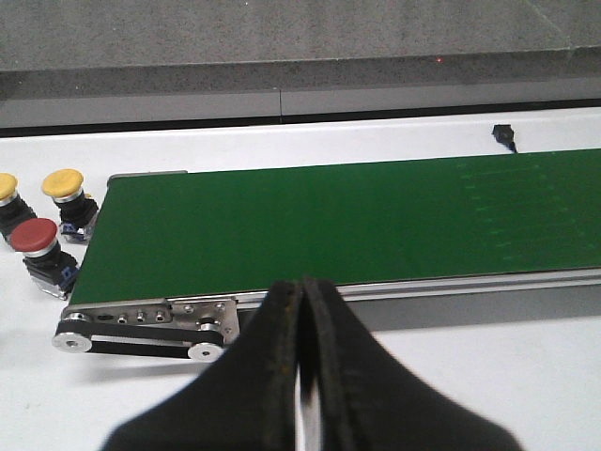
**Question:** Camera-to-yellow button located at (63,182) range, in inches?
**Answer:** ~18 inches

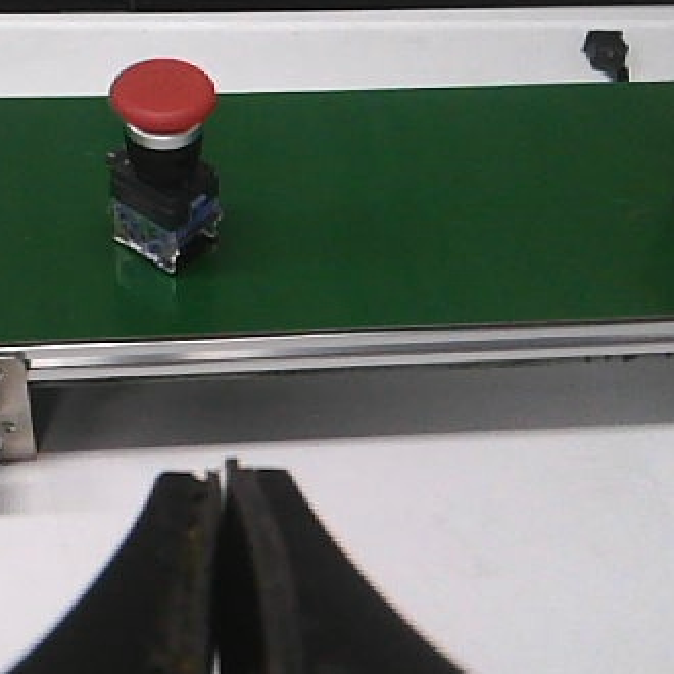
**Question:** Camera-to-red button range, in inches?
**Answer:** ~14 inches

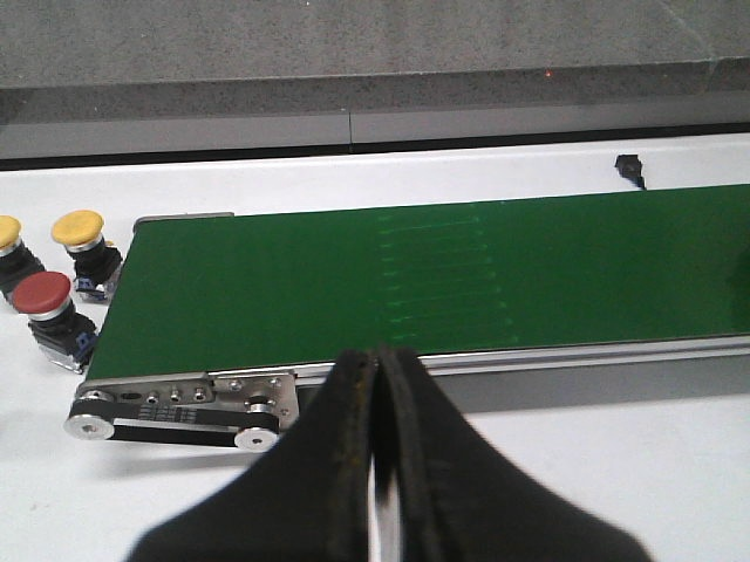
**Question:** Camera-to-red button located at (42,292) range, in inches?
**Answer:** ~16 inches

